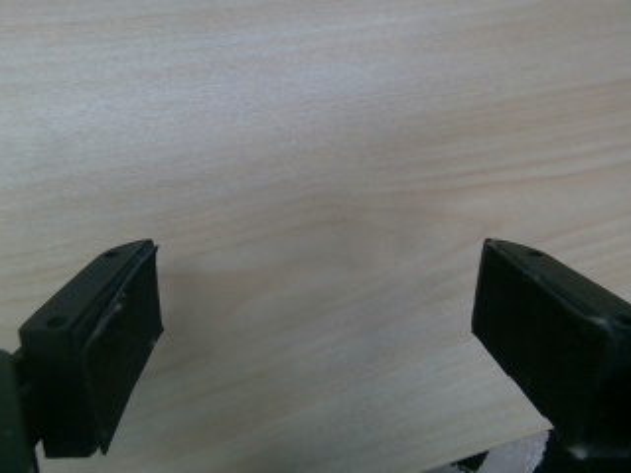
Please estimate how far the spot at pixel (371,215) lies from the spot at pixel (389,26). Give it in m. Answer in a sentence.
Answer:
Taking depth into account, the spot at pixel (371,215) and the spot at pixel (389,26) are 0.057 m apart.
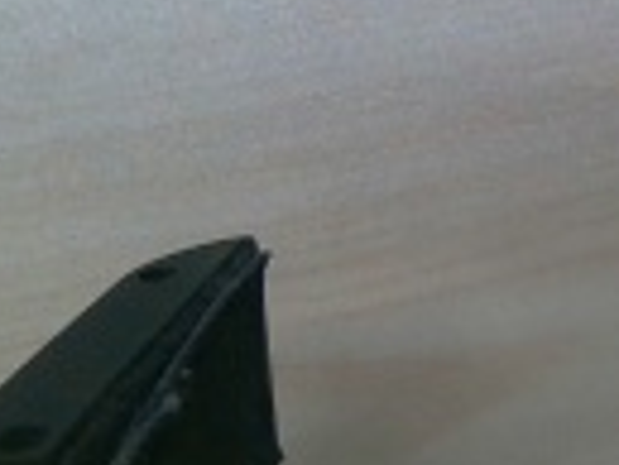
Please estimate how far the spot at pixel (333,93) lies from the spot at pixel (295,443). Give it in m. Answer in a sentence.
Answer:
Taking depth into account, the spot at pixel (333,93) and the spot at pixel (295,443) are 0.044 m apart.
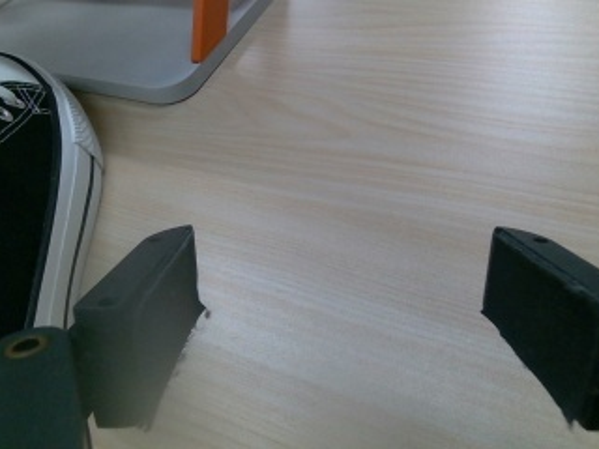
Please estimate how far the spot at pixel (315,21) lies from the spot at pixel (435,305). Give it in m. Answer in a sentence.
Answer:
Taking depth into account, the spot at pixel (315,21) and the spot at pixel (435,305) are 0.231 m apart.
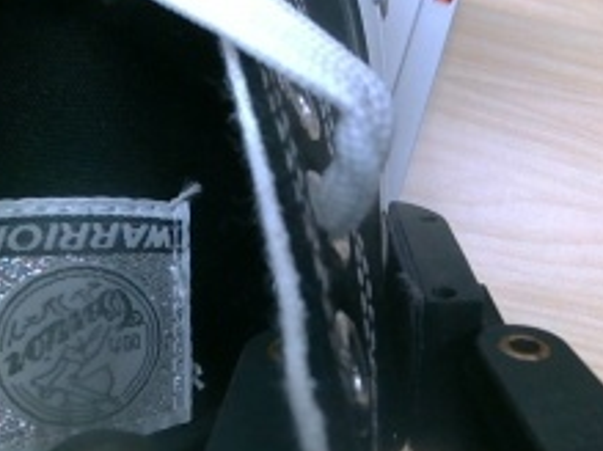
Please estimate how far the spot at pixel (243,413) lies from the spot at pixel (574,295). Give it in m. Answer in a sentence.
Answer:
Taking depth into account, the spot at pixel (243,413) and the spot at pixel (574,295) are 0.288 m apart.
